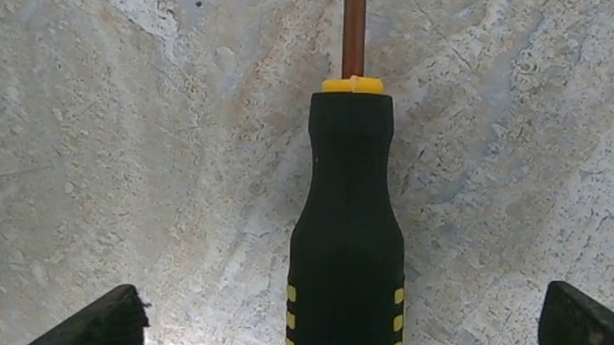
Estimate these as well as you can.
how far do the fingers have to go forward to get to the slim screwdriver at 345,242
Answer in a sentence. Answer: Projected onto the approach axis, the distance from the fingertips to the slim screwdriver at 345,242 comes to 10 millimetres.
